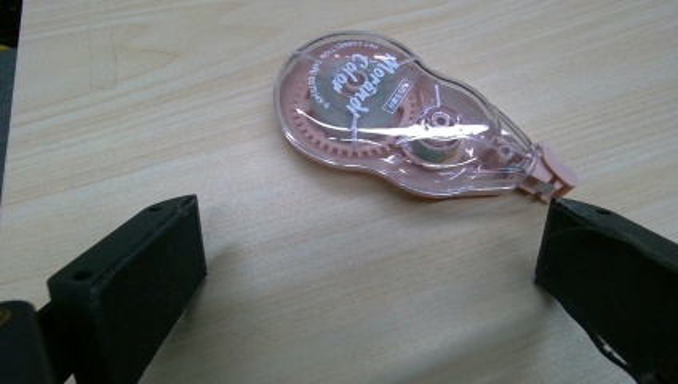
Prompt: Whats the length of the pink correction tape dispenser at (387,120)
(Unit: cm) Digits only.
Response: 9.3

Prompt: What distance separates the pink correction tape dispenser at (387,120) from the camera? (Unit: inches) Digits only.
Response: 4.1

